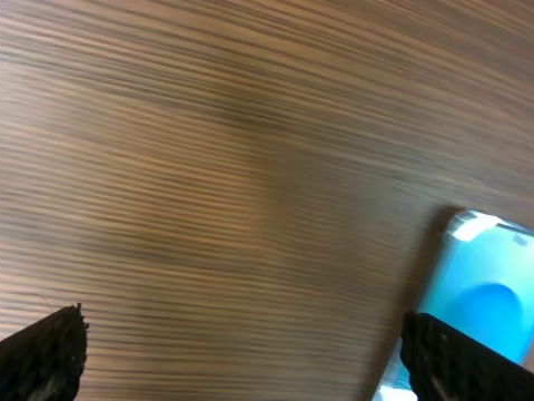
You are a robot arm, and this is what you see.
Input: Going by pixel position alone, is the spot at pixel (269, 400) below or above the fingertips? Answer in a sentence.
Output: In the 2D image, the spot at pixel (269, 400) is below the fingertips.
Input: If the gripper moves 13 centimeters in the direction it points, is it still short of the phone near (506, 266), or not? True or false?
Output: false
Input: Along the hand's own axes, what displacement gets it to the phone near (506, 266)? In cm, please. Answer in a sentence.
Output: It's 11.2 centimeters to the right, 2.1 centimeters down and 5.7 centimeters forward.
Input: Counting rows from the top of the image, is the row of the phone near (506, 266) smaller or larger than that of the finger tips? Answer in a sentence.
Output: The row number is smaller for the phone near (506, 266).
